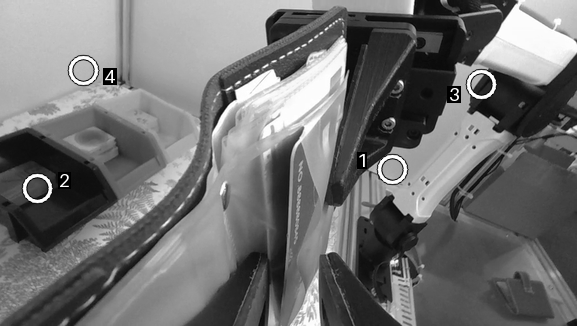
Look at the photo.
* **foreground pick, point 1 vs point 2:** Point 2
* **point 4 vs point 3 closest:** Point 3
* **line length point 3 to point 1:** 44.1 cm
